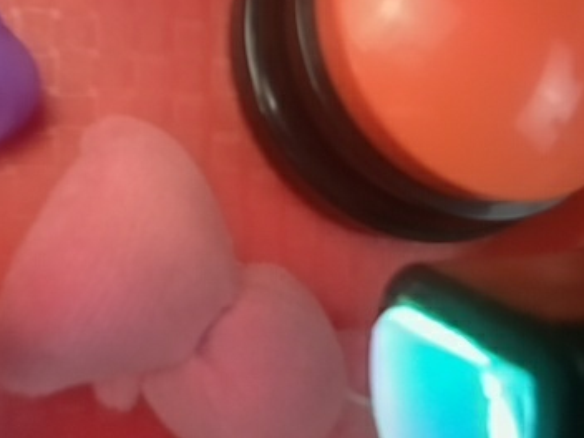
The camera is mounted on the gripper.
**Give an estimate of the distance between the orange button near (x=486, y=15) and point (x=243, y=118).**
5.1 centimetres

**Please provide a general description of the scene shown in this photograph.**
The photograph shows a close, somewhat blurred view of several objects against a red surface with a faint grid-like texture. A glossy orange-red dome with a black rim is at the upper right, and a soft-looking pink object with rounded lobes is at the lower left. Part of a purple object appears at the left edge, and a dark object with a bright cyan face is at the lower right.

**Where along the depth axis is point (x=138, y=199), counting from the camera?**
8.3 centimetres

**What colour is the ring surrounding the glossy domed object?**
Black.

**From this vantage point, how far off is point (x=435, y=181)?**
10.4 centimetres

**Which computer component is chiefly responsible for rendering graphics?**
The graphics processing unit (GPU).

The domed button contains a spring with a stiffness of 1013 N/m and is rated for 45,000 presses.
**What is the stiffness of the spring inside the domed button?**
The spring has a stiffness of 1013 N/m.

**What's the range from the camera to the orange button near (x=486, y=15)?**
9.9 centimetres

